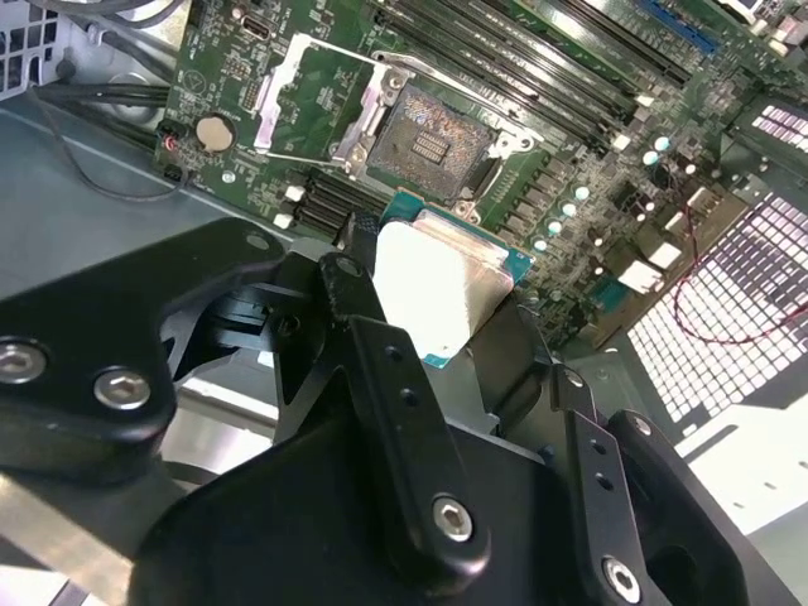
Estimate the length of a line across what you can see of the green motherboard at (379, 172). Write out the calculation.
Physical size ≈ 32.2 cm
Opposite edges: (164, 172), (720, 172)
Size in pixels = 720 − 164 = 556 px
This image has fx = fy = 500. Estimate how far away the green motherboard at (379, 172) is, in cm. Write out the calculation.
Distance from the camera = focal length × physical size ÷ size in pixels = 500 × 32.2 ÷ 556 = 29.0 cm
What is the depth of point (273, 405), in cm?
20.7
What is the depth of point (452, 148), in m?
0.288
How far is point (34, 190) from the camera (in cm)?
24.5
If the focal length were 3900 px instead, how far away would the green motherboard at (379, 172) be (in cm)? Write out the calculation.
Distance from the camera = focal length × physical size ÷ size in pixels = 3900 × 32.2 ÷ 556 = 225.9 cm
